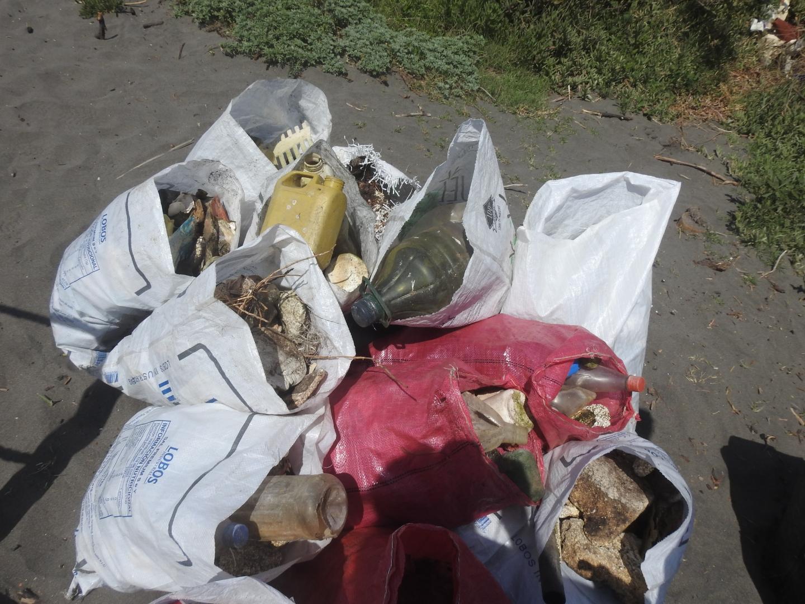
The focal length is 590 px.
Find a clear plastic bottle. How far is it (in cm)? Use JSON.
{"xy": [415, 276], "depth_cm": 127.6}
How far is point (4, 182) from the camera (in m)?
1.801
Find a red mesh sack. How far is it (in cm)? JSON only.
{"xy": [517, 366], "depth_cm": 126.1}
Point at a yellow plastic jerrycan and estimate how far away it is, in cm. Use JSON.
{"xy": [309, 210], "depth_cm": 129.9}
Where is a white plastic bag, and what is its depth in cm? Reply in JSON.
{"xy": [183, 492], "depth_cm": 98.8}
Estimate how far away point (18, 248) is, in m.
1.665
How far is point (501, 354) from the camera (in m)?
1.282
